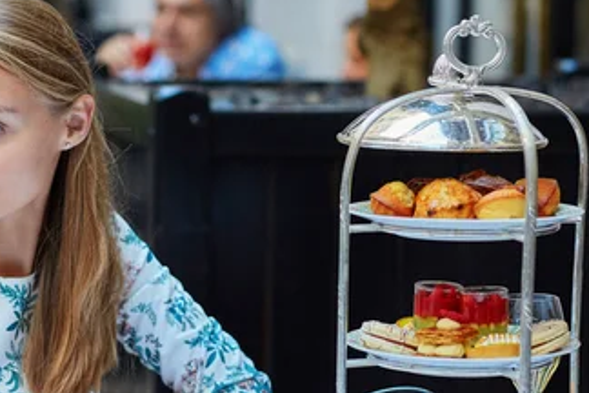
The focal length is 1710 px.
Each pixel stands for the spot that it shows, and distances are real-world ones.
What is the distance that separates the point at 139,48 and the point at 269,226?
516 cm

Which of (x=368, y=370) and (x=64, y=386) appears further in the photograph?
(x=368, y=370)

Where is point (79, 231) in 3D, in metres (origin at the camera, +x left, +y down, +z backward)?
(0.32, 0.05, -2.54)

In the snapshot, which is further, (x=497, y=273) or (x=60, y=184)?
(x=497, y=273)

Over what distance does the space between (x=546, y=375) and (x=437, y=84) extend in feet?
1.37

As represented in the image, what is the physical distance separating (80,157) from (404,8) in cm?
224

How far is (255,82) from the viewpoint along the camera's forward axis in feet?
19.7

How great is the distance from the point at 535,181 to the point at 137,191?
2.48 meters

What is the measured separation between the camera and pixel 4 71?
7.73 feet

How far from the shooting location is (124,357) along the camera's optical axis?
2909 mm

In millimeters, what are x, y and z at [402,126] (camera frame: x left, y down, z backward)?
(-128, -83, -2032)

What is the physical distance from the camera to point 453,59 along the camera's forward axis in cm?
209

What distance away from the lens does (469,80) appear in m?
2.10

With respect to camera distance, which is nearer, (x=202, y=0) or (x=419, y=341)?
(x=419, y=341)

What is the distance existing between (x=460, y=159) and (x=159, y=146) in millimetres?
713

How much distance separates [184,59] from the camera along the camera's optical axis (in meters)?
7.92

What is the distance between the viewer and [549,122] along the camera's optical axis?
419 cm

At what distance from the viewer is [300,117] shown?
13.6 feet

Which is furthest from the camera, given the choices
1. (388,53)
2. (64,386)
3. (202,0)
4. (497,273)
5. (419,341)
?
(202,0)

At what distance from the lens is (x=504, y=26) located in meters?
8.57

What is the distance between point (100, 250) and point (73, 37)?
12.6 inches

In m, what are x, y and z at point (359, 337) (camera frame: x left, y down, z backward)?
(-0.08, 0.17, -2.06)

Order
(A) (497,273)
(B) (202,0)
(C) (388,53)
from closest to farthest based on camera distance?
(A) (497,273)
(C) (388,53)
(B) (202,0)
